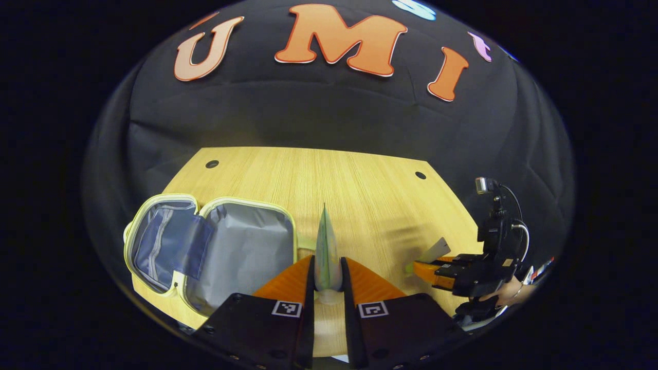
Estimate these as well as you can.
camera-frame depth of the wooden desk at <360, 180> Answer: 567mm
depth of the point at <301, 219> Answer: 408mm
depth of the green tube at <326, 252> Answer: 106mm
